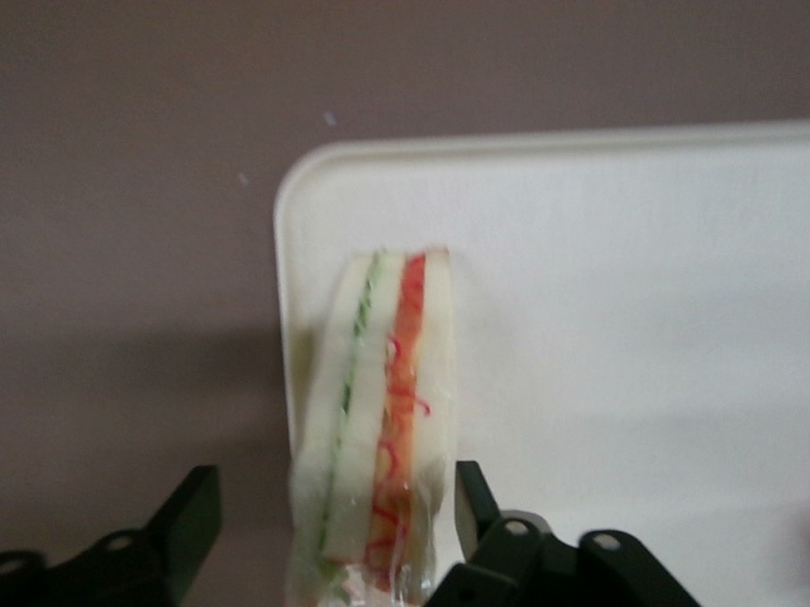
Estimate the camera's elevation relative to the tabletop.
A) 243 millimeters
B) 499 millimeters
A
